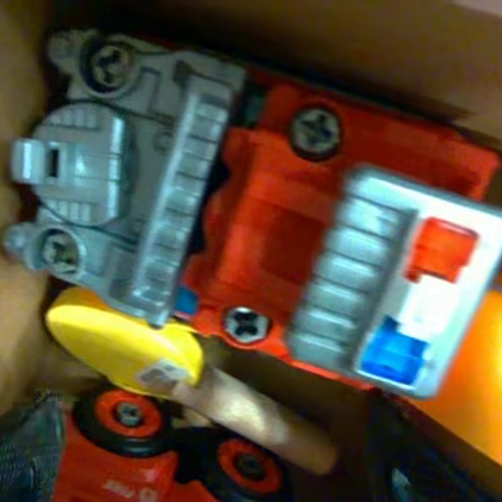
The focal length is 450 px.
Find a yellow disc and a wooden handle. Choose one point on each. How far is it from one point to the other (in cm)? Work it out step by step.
Yellow disc: pixel (123, 350), depth ≈ 13.5 cm
Wooden handle: pixel (255, 424), depth ≈ 14.6 cm
Offset across the image ≈ 4.8 cm
Depth offset = 14.6 − 13.5 = 1.1 cm
Straight-line distance = √(offset across the image² + depth offset²) = √(4.8² + 1.1²) = 4.9 cm
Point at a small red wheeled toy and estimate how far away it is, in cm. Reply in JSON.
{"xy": [137, 439], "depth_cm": 13.9}
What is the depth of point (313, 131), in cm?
8.6
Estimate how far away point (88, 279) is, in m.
0.099
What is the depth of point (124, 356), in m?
0.138
